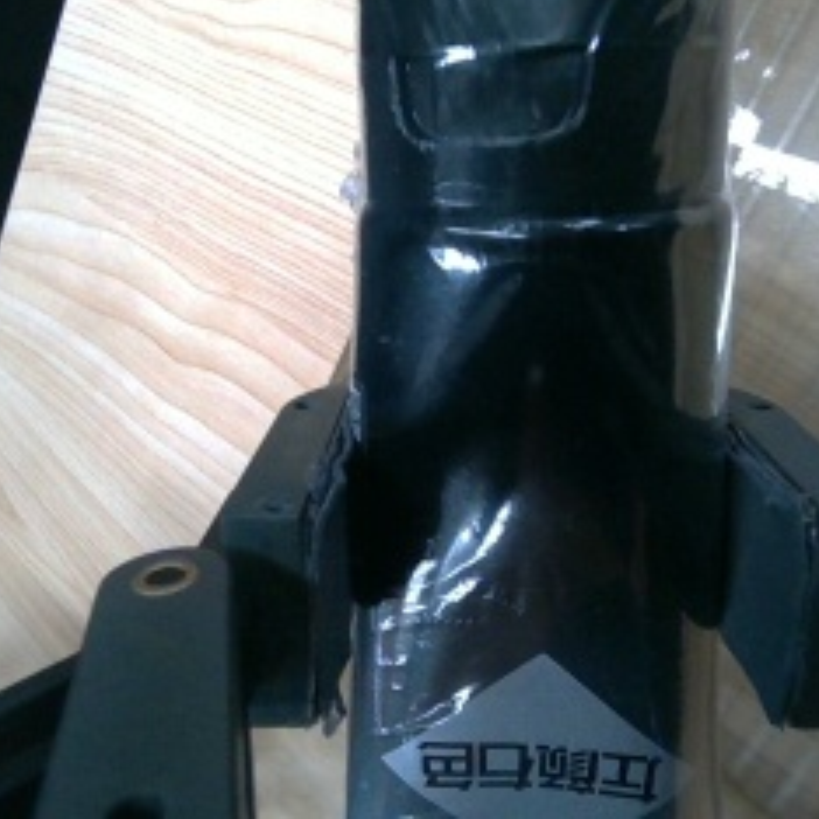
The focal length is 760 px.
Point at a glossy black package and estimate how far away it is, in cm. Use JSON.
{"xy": [547, 229], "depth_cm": 7.0}
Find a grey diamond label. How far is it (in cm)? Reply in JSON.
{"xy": [537, 754], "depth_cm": 7.6}
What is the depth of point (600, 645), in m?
0.075
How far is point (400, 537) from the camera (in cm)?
7.8
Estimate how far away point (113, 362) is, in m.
0.286
